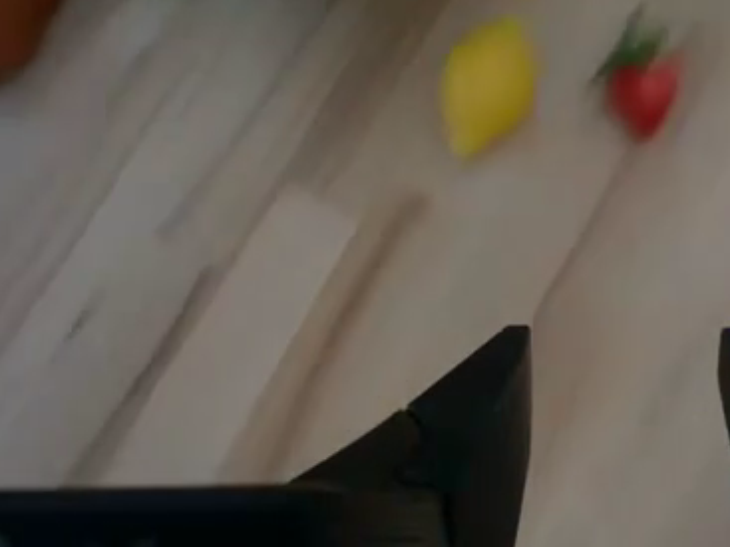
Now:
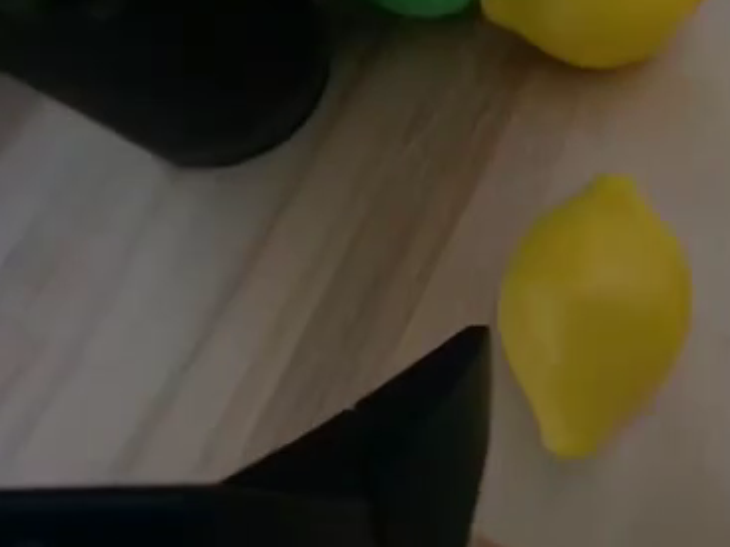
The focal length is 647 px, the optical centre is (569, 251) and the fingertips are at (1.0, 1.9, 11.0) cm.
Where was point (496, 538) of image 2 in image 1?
[426, 193]
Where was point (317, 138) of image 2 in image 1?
out of view
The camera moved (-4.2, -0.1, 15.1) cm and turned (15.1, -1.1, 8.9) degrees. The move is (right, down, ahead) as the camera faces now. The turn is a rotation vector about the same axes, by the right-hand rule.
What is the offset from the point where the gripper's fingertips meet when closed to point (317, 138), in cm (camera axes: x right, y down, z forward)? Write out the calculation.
Same point in image 1: out of view, so can't triangulate
Depth ≈ 19.7 cm
Right of the camera = (x - centre x) · depth / focal length = (317 - 569) · 19.7 / 647 = -7.7 cm
Down from the camera = (y - centre y) · depth / focal length = (138 - 251) · 19.7 / 647 = -3.4 cm
From the fingertips = (right, down, depth) - fingertips = (-7.7, -3.4, 19.7) - (1.0, 1.9, 11.0) = (-8.7, -5.3, 8.7) cm
Between the fingers? no
